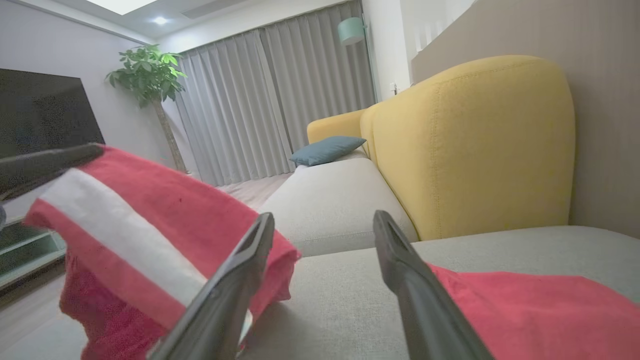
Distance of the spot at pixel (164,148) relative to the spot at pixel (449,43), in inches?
140.3 inches
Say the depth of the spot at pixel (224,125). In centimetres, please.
385.3 centimetres
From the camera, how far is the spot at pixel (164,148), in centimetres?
335.3 centimetres
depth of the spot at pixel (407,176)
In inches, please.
26.9 inches
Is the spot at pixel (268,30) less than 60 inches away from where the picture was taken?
No
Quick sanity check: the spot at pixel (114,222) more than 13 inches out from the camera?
No
